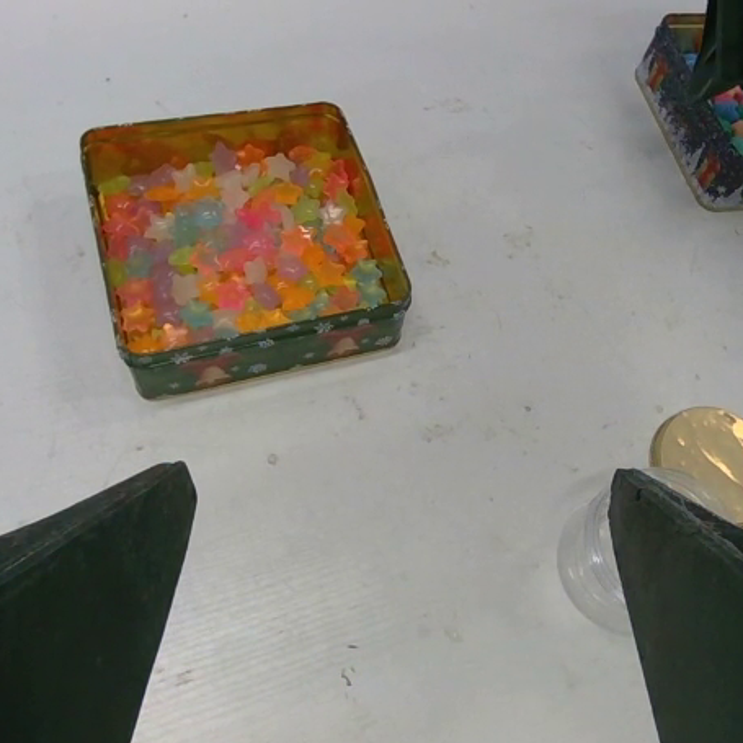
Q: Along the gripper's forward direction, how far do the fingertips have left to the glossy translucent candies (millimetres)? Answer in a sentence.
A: It's 299 mm.
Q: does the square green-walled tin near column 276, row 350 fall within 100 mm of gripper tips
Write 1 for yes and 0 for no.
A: 0
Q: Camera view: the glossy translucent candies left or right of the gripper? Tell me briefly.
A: Left!
